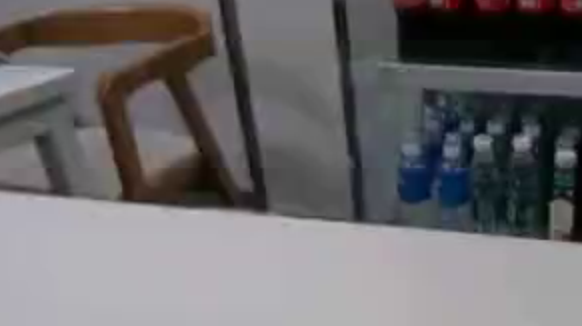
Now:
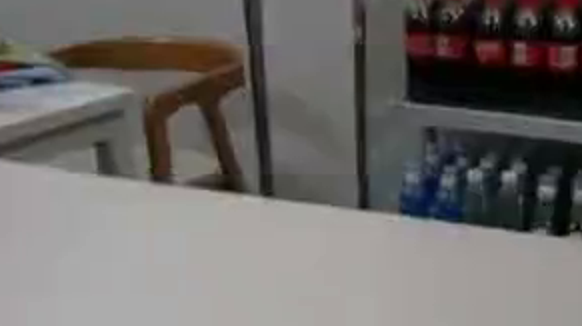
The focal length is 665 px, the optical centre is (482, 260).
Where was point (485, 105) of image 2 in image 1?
[489, 60]
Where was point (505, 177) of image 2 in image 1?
[516, 142]
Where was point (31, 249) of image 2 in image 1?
out of view
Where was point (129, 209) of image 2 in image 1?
[35, 241]
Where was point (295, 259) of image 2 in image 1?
[253, 310]
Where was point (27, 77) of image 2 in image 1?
out of view
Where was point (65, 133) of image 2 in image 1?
out of view
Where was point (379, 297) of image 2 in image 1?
out of view
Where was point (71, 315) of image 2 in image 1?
out of view
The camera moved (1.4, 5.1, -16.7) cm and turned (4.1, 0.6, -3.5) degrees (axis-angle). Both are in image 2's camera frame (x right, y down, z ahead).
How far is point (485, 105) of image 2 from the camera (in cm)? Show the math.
In image 1: (489, 60)
Lens distortion: small
With the camera's turn undone = (489, 60) rotated by (-4.1, -0.6, 3.5) degrees = (493, 111)
Disparity in x = 493 - 485 = 8 px, too small to triangulate
Estimated depth ≈ 133.0 cm
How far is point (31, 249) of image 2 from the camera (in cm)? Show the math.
In image 1: out of view, so can't triangulate
Estimated depth ≈ 56.0 cm
